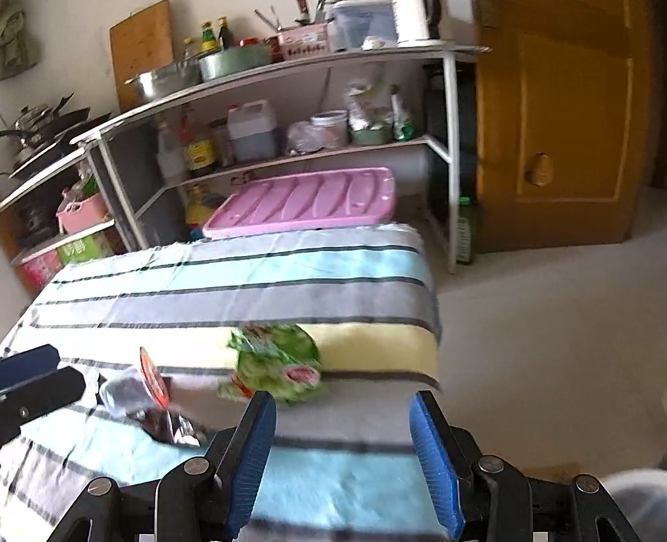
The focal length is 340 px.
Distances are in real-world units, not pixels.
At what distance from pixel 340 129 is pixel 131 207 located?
731mm

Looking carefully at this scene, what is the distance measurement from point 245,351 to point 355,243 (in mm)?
183

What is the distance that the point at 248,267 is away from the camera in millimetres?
342

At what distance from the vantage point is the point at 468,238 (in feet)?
3.439

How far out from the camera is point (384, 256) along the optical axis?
1.042ft

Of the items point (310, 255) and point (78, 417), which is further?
point (310, 255)

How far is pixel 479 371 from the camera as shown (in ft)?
2.525

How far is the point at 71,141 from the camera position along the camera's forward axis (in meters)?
0.742

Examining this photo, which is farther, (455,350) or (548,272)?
(548,272)

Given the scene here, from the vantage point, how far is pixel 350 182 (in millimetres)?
1015

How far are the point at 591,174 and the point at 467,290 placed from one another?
2.236 feet

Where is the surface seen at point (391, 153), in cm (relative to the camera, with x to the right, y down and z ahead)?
(20.9, -43.6, 119.1)

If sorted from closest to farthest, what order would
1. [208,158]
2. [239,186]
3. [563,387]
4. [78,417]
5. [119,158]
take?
[78,417], [563,387], [119,158], [208,158], [239,186]

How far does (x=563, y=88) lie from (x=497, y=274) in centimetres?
69.4

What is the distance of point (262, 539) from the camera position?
0.129m

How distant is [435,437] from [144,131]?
4.461 feet

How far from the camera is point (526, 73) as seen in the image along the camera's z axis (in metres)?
0.785

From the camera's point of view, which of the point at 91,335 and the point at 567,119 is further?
the point at 567,119

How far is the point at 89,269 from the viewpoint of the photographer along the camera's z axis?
434mm

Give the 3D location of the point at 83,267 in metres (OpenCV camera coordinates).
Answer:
(-0.406, -0.021, 0.445)

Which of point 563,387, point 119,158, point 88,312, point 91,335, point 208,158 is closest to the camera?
point 91,335

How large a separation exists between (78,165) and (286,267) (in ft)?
3.338

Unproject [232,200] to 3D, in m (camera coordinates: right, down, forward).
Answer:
(-0.323, -0.232, 1.050)
